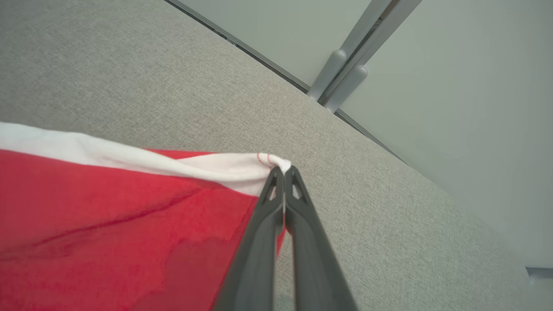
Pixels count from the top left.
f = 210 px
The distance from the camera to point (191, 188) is 17.3 centimetres.
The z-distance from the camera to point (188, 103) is 22.5 centimetres.
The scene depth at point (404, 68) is 50.9 centimetres.
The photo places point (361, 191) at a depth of 25.5 centimetres.
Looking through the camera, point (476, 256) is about 27.9 centimetres away.
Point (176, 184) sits 17.0 centimetres from the camera.
